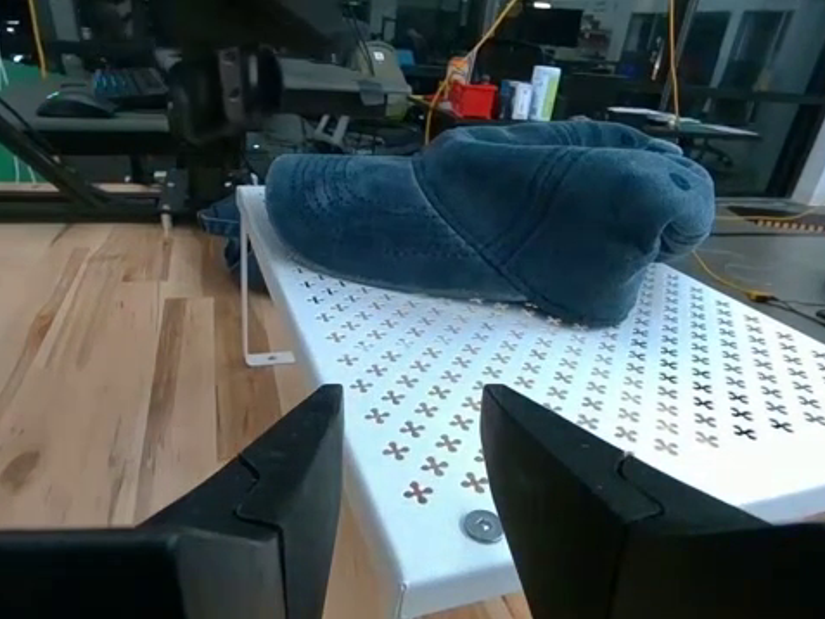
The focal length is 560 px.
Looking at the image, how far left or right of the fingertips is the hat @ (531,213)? Right: 6.2 cm.
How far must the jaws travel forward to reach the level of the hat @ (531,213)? Approx. 14.8 cm.
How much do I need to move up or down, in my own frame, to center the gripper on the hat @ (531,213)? Up: 1.0 cm.
